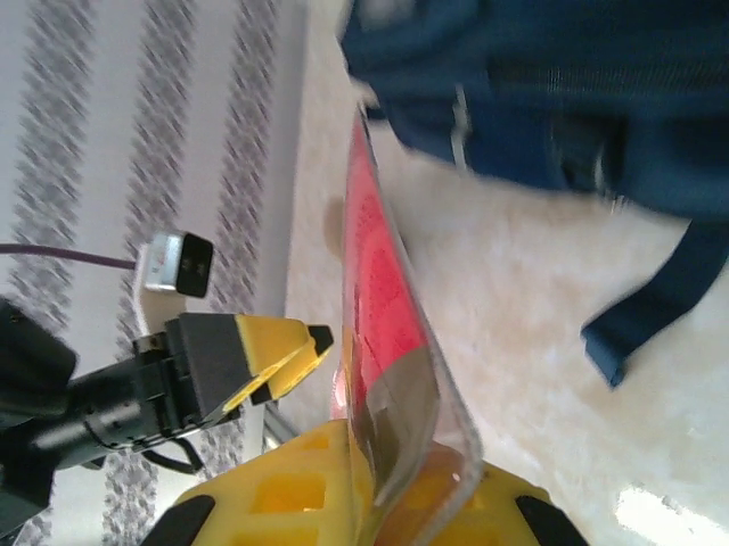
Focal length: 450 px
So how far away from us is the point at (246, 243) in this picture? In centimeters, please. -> 75.6
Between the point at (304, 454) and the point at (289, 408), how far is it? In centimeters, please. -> 63.3
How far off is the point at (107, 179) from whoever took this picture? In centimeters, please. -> 65.4
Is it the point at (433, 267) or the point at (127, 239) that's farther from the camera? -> point at (127, 239)
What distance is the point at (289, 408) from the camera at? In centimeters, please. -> 67.8
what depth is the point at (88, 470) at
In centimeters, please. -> 63.8
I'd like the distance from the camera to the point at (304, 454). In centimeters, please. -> 7.6
